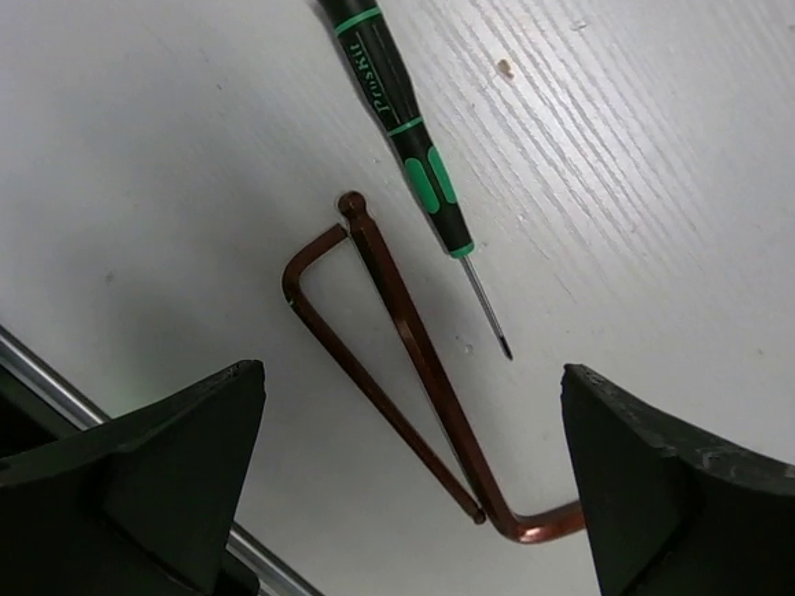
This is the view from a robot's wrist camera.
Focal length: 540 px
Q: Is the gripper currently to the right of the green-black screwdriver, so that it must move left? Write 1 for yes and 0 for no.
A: 1
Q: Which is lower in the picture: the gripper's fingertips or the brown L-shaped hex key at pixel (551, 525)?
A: the brown L-shaped hex key at pixel (551, 525)
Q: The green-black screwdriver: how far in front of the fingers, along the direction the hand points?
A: 9.6 centimetres
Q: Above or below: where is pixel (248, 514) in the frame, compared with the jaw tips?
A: below
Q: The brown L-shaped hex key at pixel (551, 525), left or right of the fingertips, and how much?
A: 6.1 centimetres to the right
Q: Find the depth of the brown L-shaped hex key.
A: 24.5 centimetres
